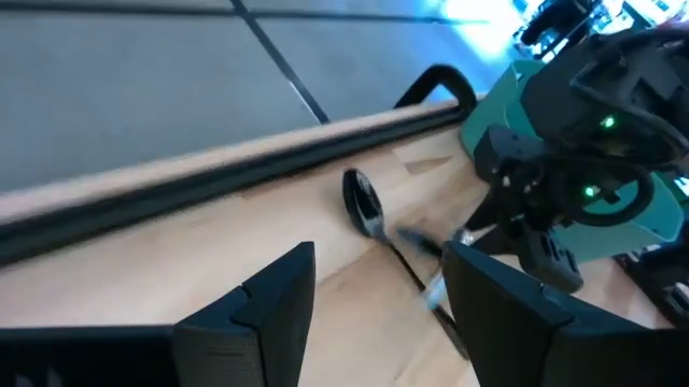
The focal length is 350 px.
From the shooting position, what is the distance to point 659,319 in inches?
20.30

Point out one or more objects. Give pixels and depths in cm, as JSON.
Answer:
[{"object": "dark-handled spoon", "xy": [364, 199], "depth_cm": 32.0}, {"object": "black rail", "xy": [214, 171], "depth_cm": 27.1}]

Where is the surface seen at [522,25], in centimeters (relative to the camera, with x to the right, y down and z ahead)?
(206.6, -203.5, 408.7)

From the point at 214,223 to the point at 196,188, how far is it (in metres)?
0.029

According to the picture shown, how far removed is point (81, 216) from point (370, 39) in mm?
2494

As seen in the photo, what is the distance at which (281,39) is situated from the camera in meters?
1.891

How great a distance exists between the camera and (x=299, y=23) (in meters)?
2.078

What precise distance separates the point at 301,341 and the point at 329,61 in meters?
2.091

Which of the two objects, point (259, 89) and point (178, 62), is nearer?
point (178, 62)

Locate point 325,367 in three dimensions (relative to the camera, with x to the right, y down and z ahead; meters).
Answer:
(-0.016, 0.121, 0.247)

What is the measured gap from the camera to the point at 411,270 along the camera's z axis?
1.093 ft

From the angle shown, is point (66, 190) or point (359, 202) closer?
point (66, 190)

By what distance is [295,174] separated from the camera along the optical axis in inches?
12.86

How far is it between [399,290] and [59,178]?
1.116 meters

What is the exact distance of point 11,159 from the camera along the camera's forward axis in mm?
962

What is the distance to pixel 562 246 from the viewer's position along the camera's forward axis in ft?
0.936

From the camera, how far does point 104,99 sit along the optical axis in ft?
3.900

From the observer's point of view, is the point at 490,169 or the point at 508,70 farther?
the point at 508,70
